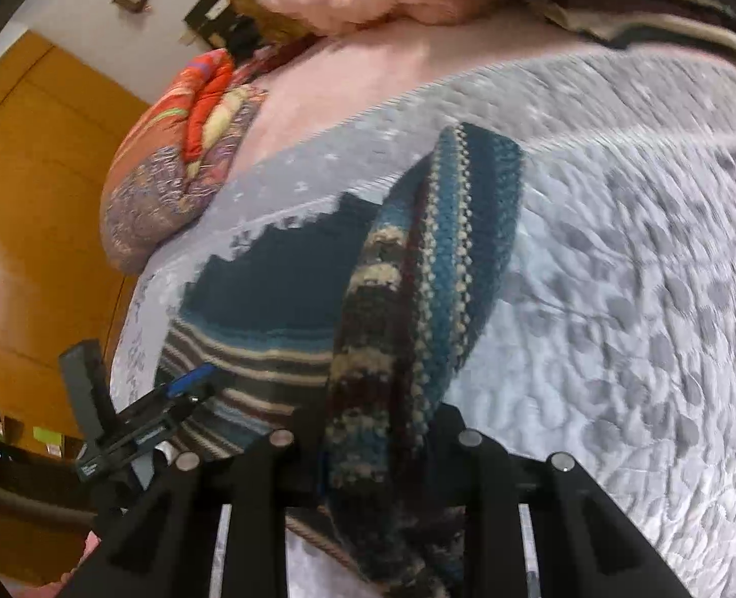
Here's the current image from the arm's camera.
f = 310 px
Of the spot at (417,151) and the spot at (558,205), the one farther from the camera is the spot at (417,151).
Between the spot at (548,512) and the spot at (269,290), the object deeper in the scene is the spot at (269,290).
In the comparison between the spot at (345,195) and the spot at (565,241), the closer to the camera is the spot at (565,241).
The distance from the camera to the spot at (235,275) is three hundred sixty-seven millimetres.
